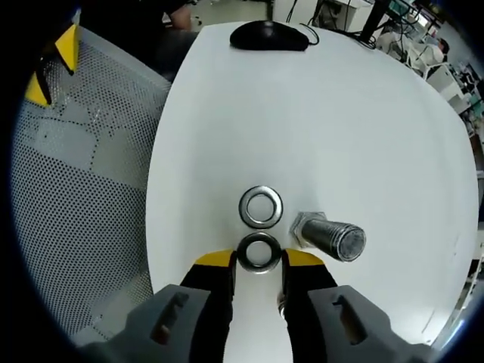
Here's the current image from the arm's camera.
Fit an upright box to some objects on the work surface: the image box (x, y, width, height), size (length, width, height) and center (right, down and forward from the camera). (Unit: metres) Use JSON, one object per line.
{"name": "silver metal bolt", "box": [290, 213, 76, 49], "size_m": [0.027, 0.025, 0.068], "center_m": [0.050, 0.033, 0.091]}

